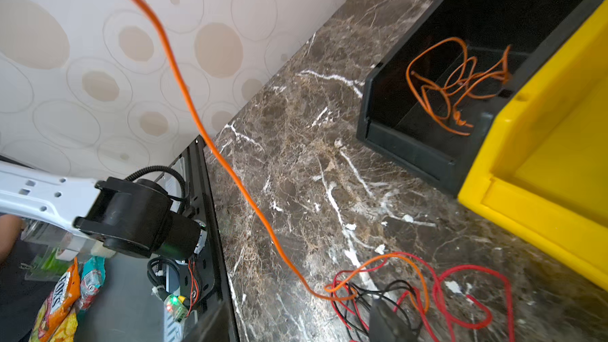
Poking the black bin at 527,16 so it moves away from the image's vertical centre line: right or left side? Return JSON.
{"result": "left"}
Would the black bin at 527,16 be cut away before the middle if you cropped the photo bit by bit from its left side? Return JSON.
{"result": "no"}
